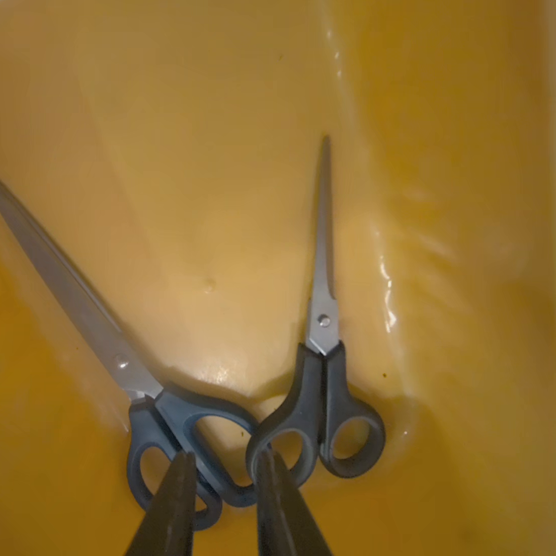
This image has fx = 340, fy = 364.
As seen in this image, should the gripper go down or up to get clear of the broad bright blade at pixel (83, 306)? Down.
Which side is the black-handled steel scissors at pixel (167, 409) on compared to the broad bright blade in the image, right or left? Right.
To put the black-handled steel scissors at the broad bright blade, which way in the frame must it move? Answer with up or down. Up.
